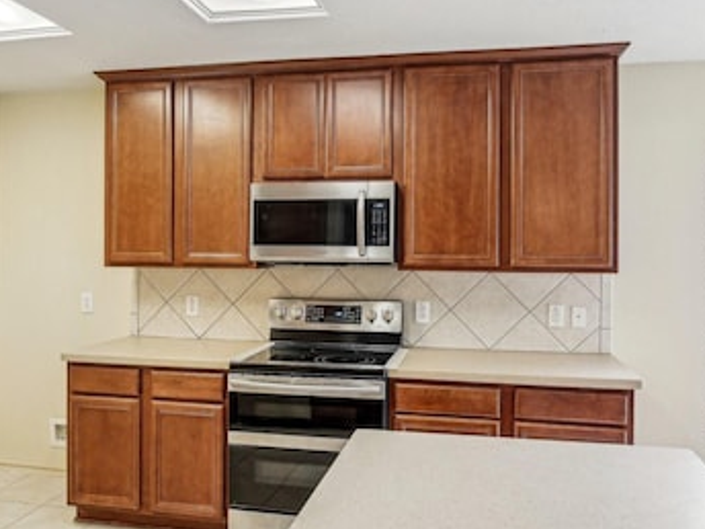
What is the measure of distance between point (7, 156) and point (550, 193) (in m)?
3.36

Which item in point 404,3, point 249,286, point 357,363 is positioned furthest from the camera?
point 249,286

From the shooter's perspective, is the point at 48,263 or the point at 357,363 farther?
the point at 48,263

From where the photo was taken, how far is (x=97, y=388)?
316 centimetres

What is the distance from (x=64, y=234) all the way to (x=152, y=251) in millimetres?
897

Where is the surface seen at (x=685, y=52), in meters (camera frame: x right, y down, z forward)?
(1.62, -1.04, 2.96)

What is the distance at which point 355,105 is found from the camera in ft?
10.3

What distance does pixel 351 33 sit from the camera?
2763 mm

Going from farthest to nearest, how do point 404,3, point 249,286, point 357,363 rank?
point 249,286
point 357,363
point 404,3

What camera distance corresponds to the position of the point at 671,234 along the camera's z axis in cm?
317

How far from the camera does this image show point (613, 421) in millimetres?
2678

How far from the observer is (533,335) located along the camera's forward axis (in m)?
3.27

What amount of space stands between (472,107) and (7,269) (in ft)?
10.2

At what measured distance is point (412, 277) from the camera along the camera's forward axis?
11.1 ft

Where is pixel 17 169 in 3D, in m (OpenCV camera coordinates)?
(-2.16, -0.62, 3.97)

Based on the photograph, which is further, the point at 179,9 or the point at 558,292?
the point at 558,292

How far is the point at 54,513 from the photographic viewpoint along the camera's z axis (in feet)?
11.0

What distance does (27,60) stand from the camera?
3222mm

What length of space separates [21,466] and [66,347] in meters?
0.82

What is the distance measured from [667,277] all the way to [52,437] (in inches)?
148

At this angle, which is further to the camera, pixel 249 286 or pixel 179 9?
pixel 249 286

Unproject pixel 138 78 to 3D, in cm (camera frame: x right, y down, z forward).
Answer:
(-117, -102, 336)

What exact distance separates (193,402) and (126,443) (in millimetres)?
432
